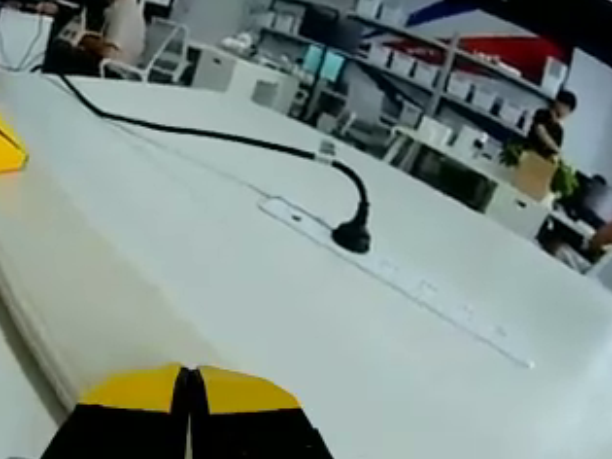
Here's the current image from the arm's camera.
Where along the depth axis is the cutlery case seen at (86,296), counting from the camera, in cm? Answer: 13.3 centimetres.
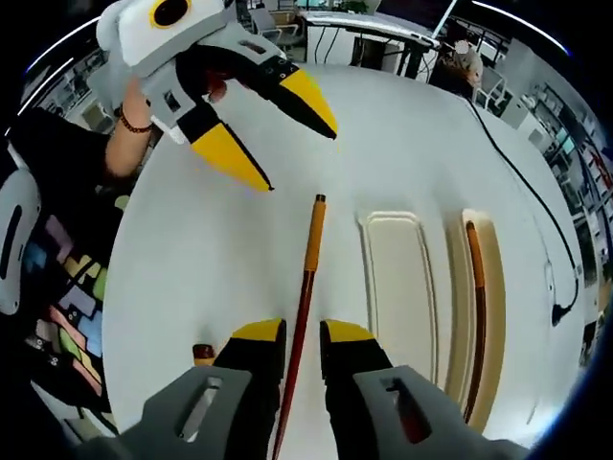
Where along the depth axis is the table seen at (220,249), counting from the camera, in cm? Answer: 14.0 centimetres.
